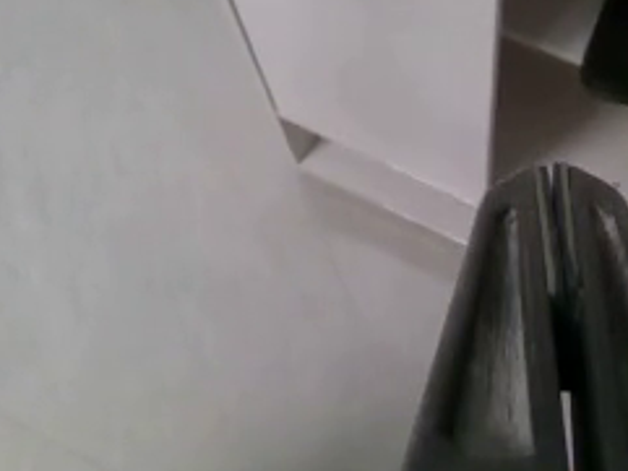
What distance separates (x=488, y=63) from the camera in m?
0.646

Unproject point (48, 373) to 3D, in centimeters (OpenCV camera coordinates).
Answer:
(-33.7, 18.1, 119.6)

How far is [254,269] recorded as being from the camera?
46.50 inches

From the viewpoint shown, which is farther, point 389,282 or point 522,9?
point 389,282

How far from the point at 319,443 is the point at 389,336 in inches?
6.30

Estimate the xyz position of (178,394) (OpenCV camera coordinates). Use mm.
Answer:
(-168, 205, 1147)

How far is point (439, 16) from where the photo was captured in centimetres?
62.7

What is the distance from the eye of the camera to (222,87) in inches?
51.02

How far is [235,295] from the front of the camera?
1.174 metres

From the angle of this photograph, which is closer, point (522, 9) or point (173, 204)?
point (522, 9)

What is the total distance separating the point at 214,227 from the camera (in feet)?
3.987

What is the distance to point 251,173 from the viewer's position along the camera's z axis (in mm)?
1232

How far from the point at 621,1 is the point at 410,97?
222 millimetres

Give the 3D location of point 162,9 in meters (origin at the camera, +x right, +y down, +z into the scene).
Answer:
(-0.222, -0.345, 1.364)

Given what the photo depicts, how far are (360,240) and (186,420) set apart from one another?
0.320 meters

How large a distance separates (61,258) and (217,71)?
0.343 meters

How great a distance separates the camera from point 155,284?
1.204 metres

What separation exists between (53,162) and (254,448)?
514 mm

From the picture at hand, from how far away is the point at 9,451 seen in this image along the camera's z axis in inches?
46.10

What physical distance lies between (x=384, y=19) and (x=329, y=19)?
0.062 meters

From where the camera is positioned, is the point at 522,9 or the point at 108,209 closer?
the point at 522,9
